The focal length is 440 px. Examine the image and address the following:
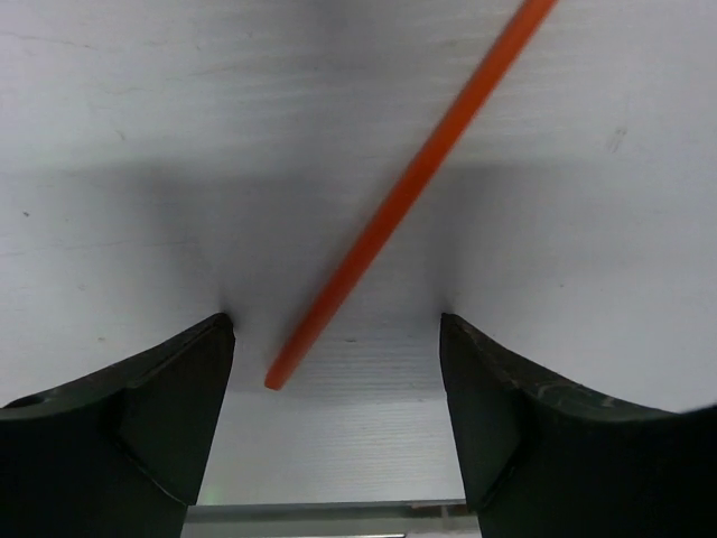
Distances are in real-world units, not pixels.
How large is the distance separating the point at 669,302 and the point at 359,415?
123 mm

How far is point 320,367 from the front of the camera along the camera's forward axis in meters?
0.17

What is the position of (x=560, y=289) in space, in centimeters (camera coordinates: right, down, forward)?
(6.8, 0.5, 14.2)

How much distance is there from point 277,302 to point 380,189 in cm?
5.2

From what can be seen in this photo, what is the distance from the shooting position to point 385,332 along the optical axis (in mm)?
154

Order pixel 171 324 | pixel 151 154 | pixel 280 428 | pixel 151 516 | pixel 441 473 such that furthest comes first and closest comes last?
pixel 441 473
pixel 280 428
pixel 171 324
pixel 151 154
pixel 151 516

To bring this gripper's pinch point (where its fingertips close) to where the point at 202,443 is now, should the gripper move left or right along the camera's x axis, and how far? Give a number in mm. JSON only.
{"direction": "left", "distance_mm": 35}

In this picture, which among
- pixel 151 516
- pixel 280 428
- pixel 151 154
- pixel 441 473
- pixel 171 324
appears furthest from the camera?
pixel 441 473

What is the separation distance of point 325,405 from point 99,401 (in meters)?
0.12

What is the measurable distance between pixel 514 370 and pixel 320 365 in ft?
0.29

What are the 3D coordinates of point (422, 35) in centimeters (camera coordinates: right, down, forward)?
(1.6, -5.1, 9.4)

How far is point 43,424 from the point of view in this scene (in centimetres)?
5.9

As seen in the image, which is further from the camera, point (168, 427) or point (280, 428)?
point (280, 428)

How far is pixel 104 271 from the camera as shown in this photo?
135 millimetres

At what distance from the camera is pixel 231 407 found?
7.20 inches

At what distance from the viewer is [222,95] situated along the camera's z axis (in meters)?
0.10

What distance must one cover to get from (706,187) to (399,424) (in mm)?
138

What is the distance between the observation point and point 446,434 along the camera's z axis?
198mm

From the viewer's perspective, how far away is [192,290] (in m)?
0.14

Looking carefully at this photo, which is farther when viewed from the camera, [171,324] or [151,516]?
[171,324]

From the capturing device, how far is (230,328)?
14.6 centimetres

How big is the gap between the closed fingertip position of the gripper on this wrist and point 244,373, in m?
0.04

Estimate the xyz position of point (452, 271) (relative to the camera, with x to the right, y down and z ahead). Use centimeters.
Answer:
(3.2, 0.0, 13.7)

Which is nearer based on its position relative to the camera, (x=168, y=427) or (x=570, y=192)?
(x=168, y=427)

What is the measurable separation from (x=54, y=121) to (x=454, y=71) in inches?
3.78

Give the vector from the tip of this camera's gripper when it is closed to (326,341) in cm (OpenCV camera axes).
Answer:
(-0.3, 0.7, 0.8)

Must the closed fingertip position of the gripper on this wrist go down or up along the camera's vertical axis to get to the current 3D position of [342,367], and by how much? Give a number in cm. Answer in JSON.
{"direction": "down", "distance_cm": 1.9}
